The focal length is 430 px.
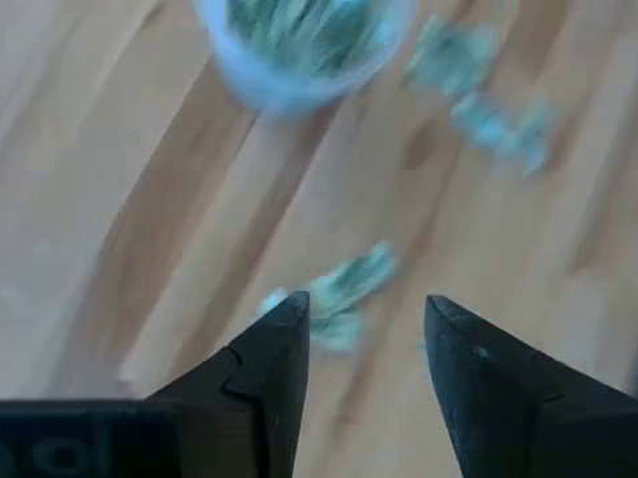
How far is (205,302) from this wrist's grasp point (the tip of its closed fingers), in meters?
0.182

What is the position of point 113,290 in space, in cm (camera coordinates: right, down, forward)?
(-12.1, 3.0, 25.8)

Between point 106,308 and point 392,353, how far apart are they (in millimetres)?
185

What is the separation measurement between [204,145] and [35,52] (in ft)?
0.352

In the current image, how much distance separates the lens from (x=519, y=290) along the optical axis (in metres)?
0.325

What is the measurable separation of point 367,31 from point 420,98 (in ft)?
0.340

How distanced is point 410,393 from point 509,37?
28.6cm

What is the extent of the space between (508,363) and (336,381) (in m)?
0.228

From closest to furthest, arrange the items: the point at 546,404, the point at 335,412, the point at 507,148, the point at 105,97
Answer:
the point at 546,404
the point at 105,97
the point at 335,412
the point at 507,148

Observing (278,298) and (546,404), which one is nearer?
(546,404)

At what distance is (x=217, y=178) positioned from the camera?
0.276 meters

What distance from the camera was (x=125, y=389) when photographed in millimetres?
256

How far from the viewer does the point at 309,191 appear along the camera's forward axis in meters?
0.290

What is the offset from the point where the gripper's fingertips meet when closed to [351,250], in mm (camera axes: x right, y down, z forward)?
(9, -12, 185)

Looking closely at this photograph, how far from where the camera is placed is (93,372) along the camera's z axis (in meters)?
0.252

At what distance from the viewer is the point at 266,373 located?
0.226 feet

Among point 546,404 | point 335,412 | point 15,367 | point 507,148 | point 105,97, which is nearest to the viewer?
point 546,404

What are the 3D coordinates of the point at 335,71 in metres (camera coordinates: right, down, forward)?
(0.009, -0.085, 0.218)

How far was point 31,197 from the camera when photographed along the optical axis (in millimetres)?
251

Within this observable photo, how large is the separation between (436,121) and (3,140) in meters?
0.277

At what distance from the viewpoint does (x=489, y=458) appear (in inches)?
3.04

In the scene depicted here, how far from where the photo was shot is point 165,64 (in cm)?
27.3

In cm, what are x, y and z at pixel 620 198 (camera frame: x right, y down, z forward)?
(25.7, -3.5, 35.5)

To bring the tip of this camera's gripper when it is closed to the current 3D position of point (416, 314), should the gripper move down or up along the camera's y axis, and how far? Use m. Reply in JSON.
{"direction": "down", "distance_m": 0.033}

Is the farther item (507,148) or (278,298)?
(507,148)

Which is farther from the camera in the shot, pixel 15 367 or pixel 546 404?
pixel 15 367

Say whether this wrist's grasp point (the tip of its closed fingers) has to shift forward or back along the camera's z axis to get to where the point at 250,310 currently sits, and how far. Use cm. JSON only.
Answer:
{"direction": "forward", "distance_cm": 16.7}
